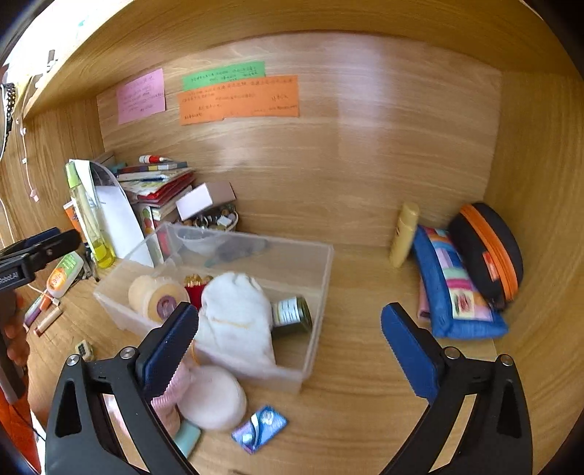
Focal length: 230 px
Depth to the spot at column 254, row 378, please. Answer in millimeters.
About 180 mm.

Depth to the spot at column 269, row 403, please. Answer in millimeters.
About 181 mm.

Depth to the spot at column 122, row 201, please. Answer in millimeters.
About 275 mm.

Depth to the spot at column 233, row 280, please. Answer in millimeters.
About 221 mm.

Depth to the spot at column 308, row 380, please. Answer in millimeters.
About 201 mm.

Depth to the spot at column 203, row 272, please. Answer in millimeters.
About 339 mm.

